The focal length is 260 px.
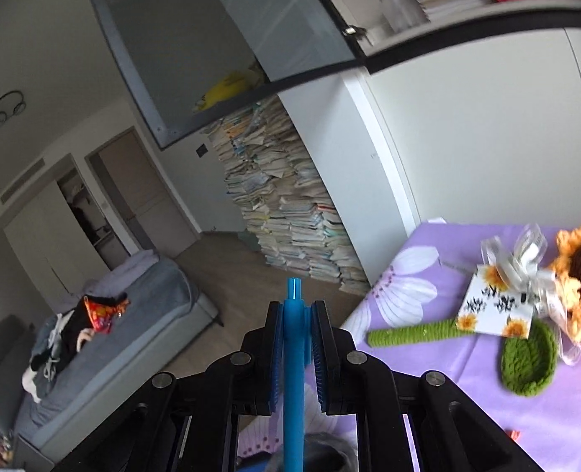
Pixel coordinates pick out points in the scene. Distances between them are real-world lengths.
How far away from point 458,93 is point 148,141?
3.790 m

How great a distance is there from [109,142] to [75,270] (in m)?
2.000

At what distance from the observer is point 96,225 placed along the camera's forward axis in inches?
126.33

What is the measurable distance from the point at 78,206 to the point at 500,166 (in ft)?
15.085

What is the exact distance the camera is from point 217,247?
2.782 m

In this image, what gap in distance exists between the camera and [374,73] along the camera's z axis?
514mm

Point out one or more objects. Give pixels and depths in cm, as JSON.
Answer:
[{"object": "blue pen", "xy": [294, 374], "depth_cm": 10.5}, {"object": "grey bed", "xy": [114, 336], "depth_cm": 103.1}, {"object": "card", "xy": [495, 303], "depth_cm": 20.6}]

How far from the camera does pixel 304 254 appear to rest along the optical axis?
1.347m

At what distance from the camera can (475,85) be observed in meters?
0.354

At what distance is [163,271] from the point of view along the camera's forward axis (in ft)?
4.452

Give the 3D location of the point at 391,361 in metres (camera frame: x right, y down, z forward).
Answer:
(0.116, 0.145, 0.257)

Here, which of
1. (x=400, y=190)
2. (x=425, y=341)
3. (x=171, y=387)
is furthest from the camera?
(x=400, y=190)

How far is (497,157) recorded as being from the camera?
411 mm

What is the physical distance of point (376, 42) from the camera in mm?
494

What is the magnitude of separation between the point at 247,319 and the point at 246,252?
0.921 m

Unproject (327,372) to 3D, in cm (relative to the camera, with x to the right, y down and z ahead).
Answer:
(1.2, 4.3, 7.3)

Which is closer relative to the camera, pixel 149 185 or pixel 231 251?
pixel 231 251

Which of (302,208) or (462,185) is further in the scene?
(302,208)
